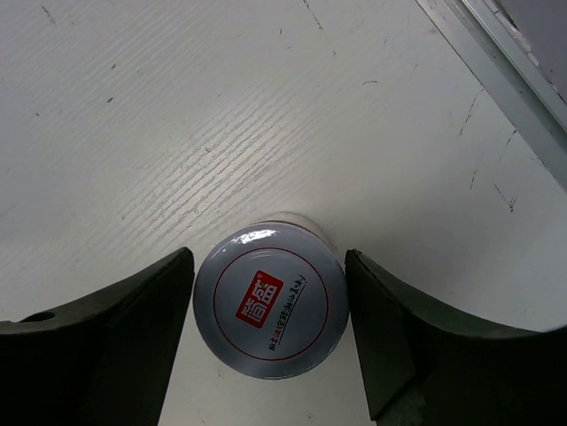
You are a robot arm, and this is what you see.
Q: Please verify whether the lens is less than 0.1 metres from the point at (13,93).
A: no
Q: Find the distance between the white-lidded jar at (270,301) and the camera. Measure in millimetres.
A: 127 millimetres
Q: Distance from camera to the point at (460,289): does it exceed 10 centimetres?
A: yes
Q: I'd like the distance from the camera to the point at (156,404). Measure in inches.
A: 4.2 inches
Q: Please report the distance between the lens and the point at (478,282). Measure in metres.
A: 0.221 metres
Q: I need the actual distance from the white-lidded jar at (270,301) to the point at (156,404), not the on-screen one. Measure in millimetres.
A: 49 millimetres
